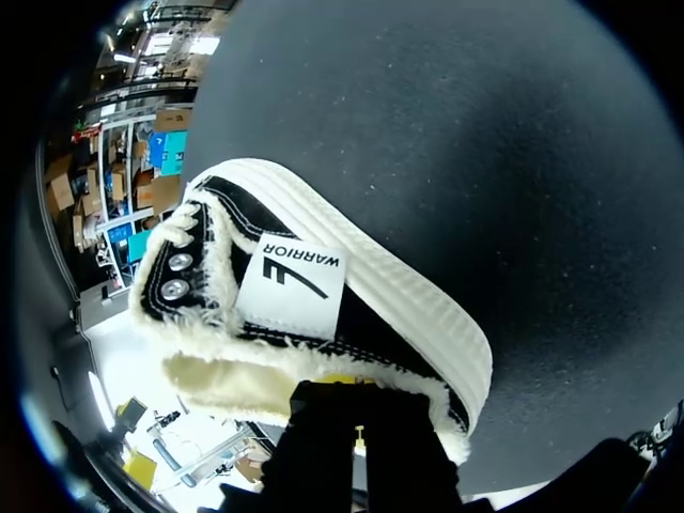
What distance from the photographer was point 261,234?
0.089m

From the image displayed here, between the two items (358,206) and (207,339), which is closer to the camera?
(207,339)

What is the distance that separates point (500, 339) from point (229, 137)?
264 mm

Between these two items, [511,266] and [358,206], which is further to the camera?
[358,206]

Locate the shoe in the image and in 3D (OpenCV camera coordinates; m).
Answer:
[322,289], at (-0.011, 0.006, 0.073)

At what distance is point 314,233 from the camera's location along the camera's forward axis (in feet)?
0.303

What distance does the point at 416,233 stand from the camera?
92 mm

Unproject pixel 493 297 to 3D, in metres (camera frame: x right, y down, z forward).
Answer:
(0.056, 0.010, 0.079)

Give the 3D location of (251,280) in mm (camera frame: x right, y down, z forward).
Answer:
(-35, 3, 70)

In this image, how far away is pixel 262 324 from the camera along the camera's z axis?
63 millimetres

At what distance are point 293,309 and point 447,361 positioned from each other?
2.20 inches

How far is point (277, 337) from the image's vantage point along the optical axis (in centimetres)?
6.1

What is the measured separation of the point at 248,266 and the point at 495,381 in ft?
0.394

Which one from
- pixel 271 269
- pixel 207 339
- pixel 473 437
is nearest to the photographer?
pixel 207 339

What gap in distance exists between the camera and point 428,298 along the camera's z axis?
8.5cm

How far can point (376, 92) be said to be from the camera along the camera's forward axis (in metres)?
0.079

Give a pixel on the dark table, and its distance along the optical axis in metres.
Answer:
(482, 160), 0.066 metres

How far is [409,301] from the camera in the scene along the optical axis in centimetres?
8.1

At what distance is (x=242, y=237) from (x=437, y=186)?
0.277 ft
